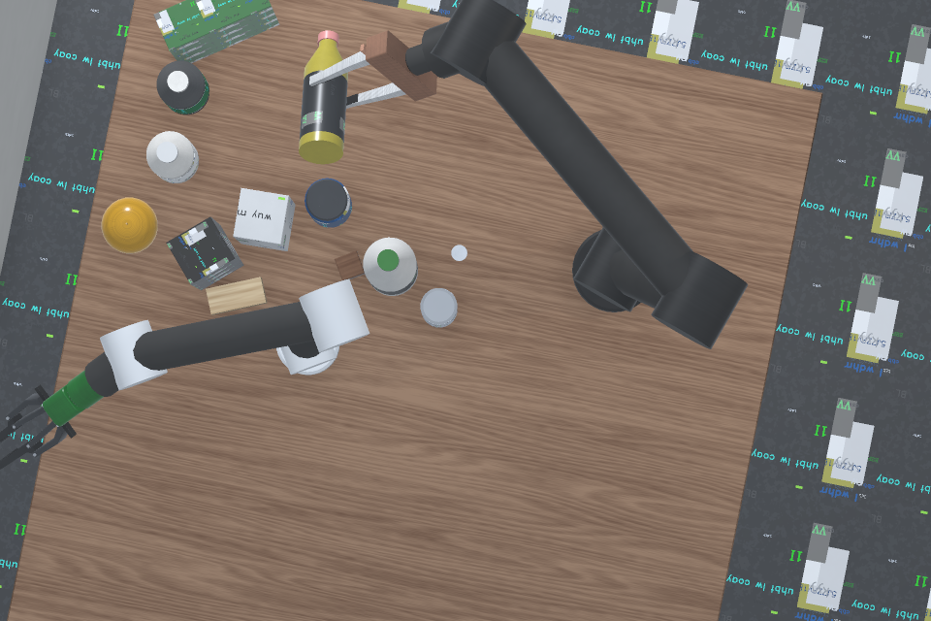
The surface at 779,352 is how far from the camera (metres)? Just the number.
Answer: 5.75
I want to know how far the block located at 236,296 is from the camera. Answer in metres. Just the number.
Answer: 4.95
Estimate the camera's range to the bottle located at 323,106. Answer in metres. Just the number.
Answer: 4.75
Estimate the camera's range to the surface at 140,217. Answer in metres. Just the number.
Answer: 4.92
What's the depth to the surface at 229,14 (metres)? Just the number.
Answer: 4.78
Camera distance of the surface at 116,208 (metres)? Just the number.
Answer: 4.93
